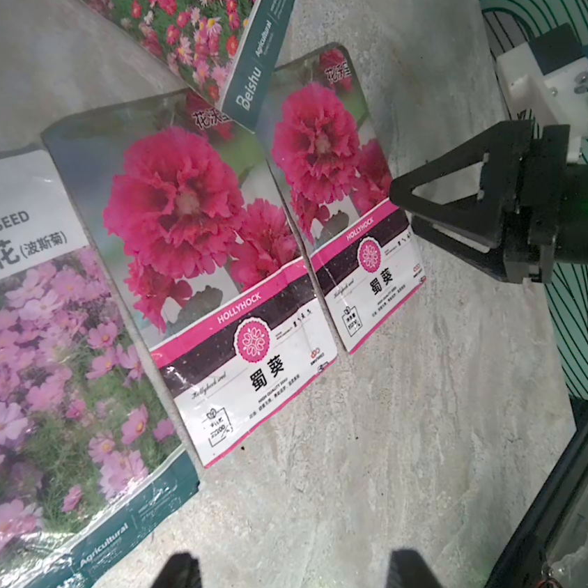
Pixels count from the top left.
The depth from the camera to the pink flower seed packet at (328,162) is 31.7 cm.
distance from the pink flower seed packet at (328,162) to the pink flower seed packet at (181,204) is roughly 11.5 cm
